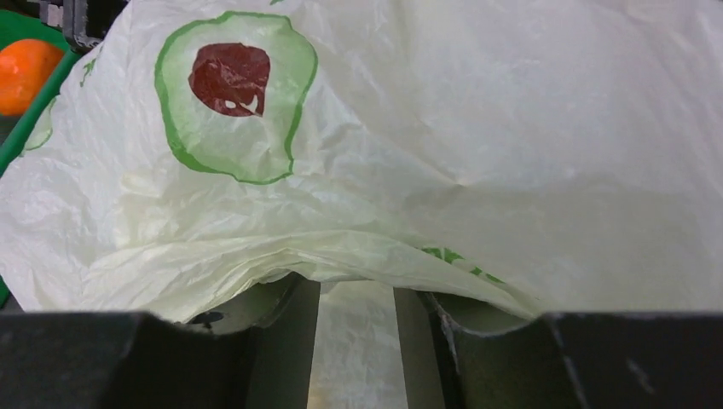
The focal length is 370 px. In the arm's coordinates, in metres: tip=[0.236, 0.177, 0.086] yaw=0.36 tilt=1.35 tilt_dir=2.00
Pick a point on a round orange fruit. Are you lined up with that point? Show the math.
Round orange fruit: at (31, 57)
Spot straight below the gripper: (356, 248)
Offset right in the picture ~ -0.310 m
Offset up in the picture ~ 0.213 m
Picture right, in the arm's axes = (cos(yaw), sin(yaw)) = (cos(0.36), sin(0.36)) = (0.936, 0.352)
Picture up, in the arm's axes = (-sin(yaw), cos(yaw)) = (-0.352, 0.936)
Move = offset right * picture right + offset up * picture up = -0.310 * (0.936, 0.352) + 0.213 * (-0.352, 0.936) = (-0.365, 0.090) m
Target = tip + move = (0.236, 0.177) + (-0.365, 0.090) = (-0.129, 0.267) m
Distance to move = sqrt((-0.365)**2 + 0.090**2) = 0.376 m
Lined up (within 0.02 m)? 0.376 >= 0.02, so no
